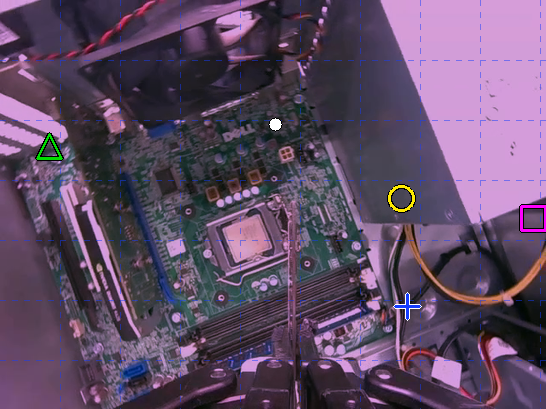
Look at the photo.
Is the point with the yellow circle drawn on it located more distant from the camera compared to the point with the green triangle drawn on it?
No
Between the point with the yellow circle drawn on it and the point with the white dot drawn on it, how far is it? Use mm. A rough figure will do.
129mm
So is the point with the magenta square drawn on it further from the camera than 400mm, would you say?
No
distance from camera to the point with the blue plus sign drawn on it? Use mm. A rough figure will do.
287mm
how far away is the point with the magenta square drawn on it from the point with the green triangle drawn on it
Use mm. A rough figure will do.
371mm
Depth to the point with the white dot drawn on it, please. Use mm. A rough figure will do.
283mm
